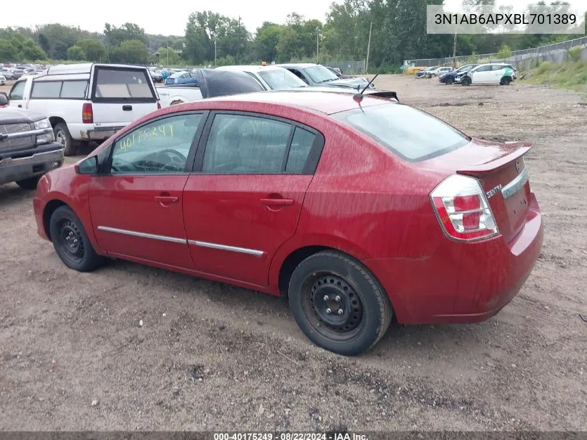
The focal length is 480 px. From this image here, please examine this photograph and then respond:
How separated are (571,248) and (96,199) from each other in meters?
4.48

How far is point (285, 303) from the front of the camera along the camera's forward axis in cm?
388

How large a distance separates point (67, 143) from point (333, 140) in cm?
884

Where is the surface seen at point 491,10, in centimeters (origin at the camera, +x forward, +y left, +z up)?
(7819, -3231, 3414)

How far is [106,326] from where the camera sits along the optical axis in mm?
3597

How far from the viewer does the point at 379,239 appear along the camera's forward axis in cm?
273

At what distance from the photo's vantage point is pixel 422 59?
75.8 metres

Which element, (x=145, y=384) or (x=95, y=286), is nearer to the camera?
(x=145, y=384)

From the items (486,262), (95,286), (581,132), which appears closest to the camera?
(486,262)

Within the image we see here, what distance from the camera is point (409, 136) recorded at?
324 centimetres

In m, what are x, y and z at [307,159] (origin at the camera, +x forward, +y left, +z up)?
(3.06, -0.09, 0.39)

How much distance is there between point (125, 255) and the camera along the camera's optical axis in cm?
420

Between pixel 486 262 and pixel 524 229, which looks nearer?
pixel 486 262

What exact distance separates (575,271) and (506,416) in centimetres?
220

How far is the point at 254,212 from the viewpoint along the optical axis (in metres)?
3.20

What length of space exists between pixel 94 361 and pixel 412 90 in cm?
3365

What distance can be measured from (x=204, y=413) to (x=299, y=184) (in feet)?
4.76

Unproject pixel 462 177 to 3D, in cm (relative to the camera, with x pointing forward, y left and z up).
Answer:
(266, -94, 24)

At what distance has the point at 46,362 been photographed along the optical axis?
3171mm

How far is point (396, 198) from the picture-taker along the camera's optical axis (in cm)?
269

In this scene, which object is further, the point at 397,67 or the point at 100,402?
the point at 397,67

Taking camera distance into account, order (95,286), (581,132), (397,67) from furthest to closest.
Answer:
(397,67) > (581,132) > (95,286)

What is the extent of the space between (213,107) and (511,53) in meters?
63.0
